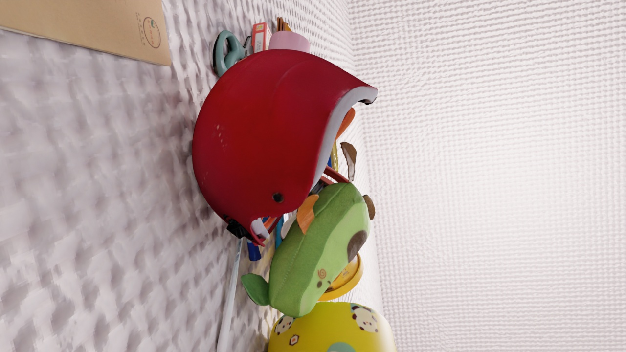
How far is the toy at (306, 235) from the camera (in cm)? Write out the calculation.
Endpoints: (355, 151), (248, 295)
True size: about 24.1 cm
Size in pixels = sqrt((355 - 248)^2 + (295 - 151)^2) = 179 px
Focal length: about 450 px
Depth = focal length * true size / size in pixels = 450 * 24.1 / 179 = 60.6 cm
